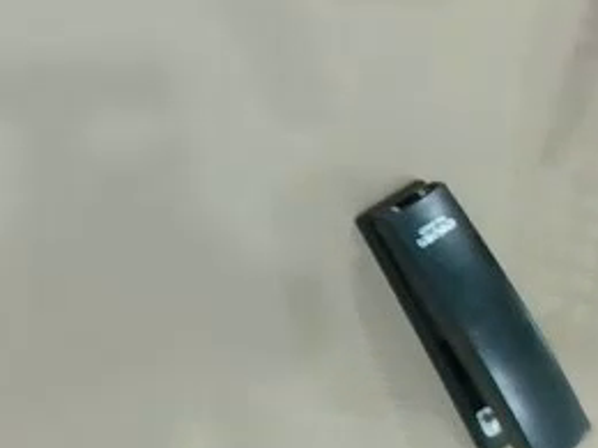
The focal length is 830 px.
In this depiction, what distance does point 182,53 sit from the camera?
32.2 centimetres

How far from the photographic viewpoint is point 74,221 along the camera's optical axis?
12.33 inches

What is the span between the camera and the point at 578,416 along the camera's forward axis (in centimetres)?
30.0

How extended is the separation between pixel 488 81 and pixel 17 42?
7.70 inches

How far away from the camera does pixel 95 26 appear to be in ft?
1.03

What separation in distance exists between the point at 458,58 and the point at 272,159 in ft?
0.30

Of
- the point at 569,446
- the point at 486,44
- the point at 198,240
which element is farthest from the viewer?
the point at 486,44

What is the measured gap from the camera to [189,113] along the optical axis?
32.3 centimetres

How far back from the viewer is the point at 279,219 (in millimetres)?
332

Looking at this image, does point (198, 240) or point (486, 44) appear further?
point (486, 44)

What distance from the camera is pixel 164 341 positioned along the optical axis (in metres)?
0.32

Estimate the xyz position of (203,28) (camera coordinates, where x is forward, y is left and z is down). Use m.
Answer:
(0.324, 0.036, -0.078)

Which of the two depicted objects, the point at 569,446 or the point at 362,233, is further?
the point at 362,233

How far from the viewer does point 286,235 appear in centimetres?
33.2

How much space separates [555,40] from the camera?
1.180 feet

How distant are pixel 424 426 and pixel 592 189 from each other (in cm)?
13.0

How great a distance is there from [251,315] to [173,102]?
0.294 ft

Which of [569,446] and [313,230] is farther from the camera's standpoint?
[313,230]

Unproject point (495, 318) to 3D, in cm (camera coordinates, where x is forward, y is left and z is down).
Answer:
(30.1, -7.3, 3.4)

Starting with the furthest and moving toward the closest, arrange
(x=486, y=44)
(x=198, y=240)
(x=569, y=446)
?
(x=486, y=44)
(x=198, y=240)
(x=569, y=446)

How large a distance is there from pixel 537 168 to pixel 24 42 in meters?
0.22

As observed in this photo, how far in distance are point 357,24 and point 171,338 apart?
14.9 centimetres

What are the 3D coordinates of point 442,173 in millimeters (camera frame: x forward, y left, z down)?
(347, -61, -21)
